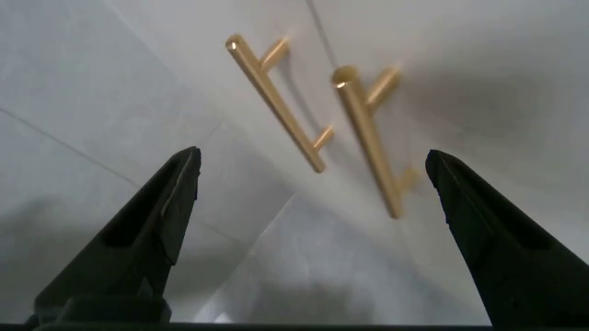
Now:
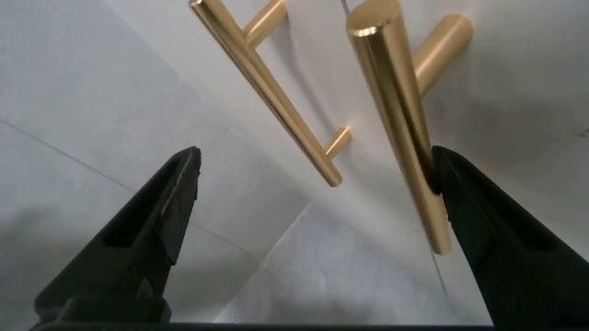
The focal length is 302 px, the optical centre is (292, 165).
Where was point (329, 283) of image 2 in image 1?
[312, 268]
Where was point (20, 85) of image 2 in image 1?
[30, 84]
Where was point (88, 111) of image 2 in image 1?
[92, 108]
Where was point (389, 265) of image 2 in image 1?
[366, 250]
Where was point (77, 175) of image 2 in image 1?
[80, 167]
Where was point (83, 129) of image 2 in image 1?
[86, 124]
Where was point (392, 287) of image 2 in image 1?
[368, 269]
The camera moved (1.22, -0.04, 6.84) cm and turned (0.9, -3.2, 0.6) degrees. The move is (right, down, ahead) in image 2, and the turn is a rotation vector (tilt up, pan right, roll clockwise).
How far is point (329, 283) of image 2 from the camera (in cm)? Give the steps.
Match in image 1: (312, 268)
Lens distortion: small
Without the rotation = (312, 268) rotated by (-0.9, 3.2, -0.6) degrees = (330, 274)
Disparity in y = 274 − 283 = -9 px, too small to triangulate
Depth ≈ 74.0 cm
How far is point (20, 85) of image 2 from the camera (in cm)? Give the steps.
Match in image 1: (30, 84)
Lens distortion: small
Without the rotation = (30, 84) rotated by (-0.9, 3.2, -0.6) degrees = (58, 95)
Disparity in x = 58 − 20 = 38 px
Pixels from centre = 58 − 292 = -234 px
Depth = (focal length × move right − pixels from centre × move ahead) / disparity = (302 × 1.22 − (-234) × 6.84) / 38 = (368.44 − (-1600.56)) / 38 = 1969 / 38 = 51.8 cm
